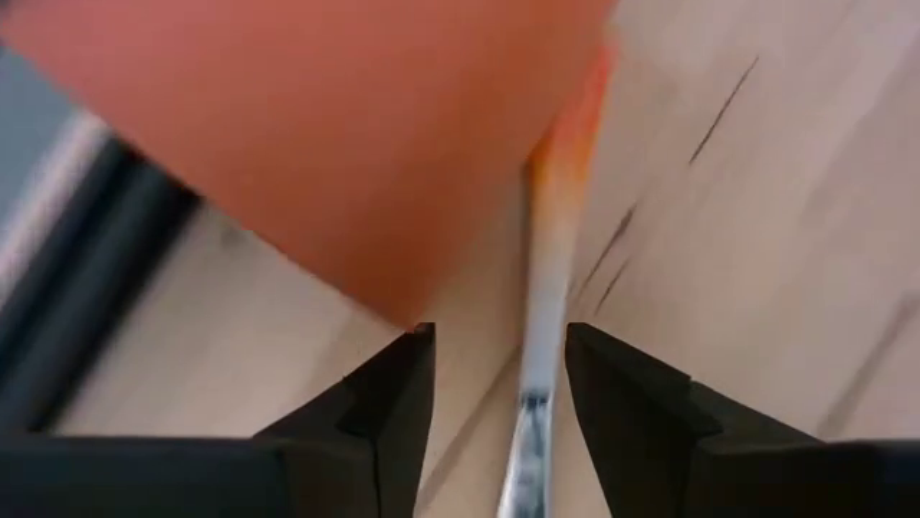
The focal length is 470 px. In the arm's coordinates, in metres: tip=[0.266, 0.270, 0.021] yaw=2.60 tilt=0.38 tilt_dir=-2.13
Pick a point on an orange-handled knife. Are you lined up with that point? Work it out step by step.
Orange-handled knife: at (544, 311)
Where the gripper would land: (499, 333)
Offset right in the image: about 0.012 m
Offset up in the image: about 0.007 m
Image right, in the arm's axes = (cos(yaw), sin(yaw)) = (cos(2.60), sin(2.60)) = (-0.857, 0.516)
Image up, in the arm's axes = (-sin(yaw), cos(yaw)) = (-0.516, -0.857)
Move = offset right * image right + offset up * image up = 0.012 * (-0.857, 0.516) + 0.007 * (-0.516, -0.857) = (-0.014, 0.000) m
Goal = tip + move = (0.266, 0.270) + (-0.014, 0.000) = (0.252, 0.270) m
Distance to move = sqrt((-0.014)^2 + 0.000^2) = 0.014 m
Lined up (within 0.02 m)? 0.014 < 0.02, so yes
